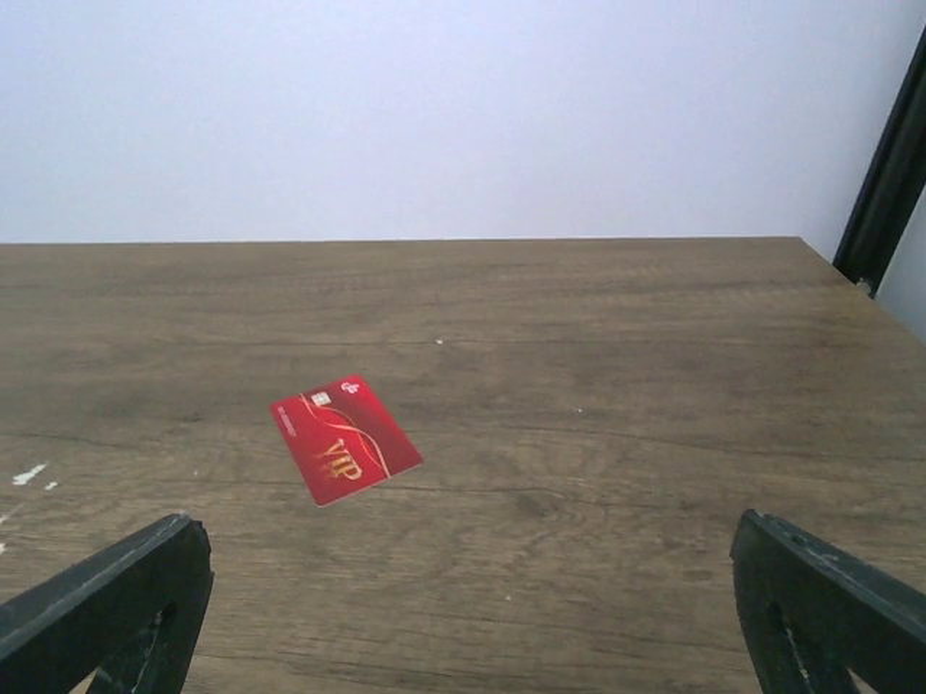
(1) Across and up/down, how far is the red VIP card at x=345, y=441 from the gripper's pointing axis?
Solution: Left: 62 millimeters, down: 94 millimeters.
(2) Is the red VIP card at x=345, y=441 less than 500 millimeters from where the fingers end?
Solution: Yep.
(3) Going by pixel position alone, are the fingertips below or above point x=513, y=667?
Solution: Above.
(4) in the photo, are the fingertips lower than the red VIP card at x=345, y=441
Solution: Yep.
